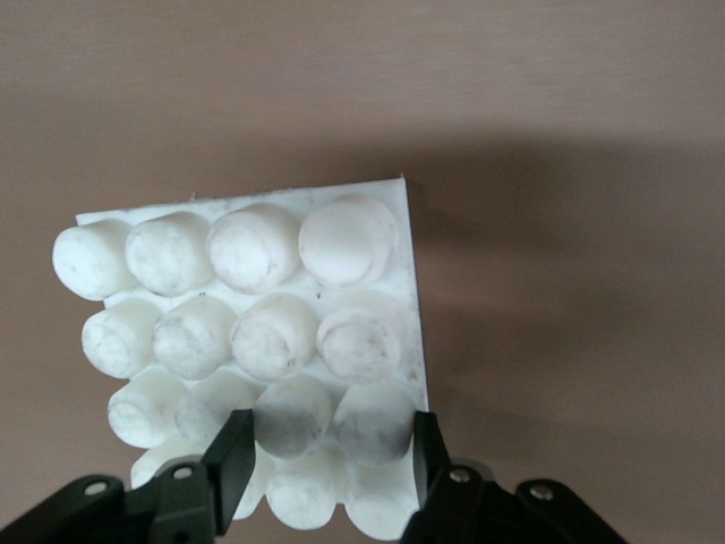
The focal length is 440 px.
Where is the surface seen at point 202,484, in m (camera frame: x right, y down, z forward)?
(-0.042, 0.054, 0.111)

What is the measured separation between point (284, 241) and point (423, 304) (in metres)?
0.05

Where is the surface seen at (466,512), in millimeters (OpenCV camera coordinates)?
(23, 54, 98)

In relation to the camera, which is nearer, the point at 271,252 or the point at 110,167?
the point at 271,252

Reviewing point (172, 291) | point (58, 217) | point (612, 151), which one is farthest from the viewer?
point (58, 217)

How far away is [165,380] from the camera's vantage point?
165 mm

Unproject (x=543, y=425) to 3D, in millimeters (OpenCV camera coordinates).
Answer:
(63, 53, 153)

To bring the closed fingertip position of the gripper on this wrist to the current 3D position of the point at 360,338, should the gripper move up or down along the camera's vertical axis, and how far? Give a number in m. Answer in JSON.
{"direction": "up", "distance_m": 0.041}

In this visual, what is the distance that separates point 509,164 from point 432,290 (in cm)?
4.6

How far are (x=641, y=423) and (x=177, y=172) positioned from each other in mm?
181

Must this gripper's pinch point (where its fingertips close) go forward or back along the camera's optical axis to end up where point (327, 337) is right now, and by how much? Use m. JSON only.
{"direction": "back", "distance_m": 0.031}

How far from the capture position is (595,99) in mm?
118

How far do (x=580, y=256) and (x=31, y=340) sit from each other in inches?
9.28

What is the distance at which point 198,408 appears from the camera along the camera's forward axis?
15.3 cm

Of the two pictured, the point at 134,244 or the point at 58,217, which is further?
the point at 58,217

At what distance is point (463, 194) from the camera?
0.14 m

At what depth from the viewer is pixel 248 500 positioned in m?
0.16

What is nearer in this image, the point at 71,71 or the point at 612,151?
the point at 612,151

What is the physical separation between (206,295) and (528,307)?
0.11 m

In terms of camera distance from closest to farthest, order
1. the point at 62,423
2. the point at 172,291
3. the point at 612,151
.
the point at 612,151
the point at 172,291
the point at 62,423

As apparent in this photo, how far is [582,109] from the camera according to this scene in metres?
0.12

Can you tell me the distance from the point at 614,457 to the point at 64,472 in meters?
0.26

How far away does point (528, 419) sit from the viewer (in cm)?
15.4

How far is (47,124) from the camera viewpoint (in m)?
0.16

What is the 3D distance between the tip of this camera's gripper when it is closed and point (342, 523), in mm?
58

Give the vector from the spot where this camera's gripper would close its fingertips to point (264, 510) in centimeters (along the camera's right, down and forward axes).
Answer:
(-3.6, 5.0, 3.8)

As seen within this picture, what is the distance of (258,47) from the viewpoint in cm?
13.5
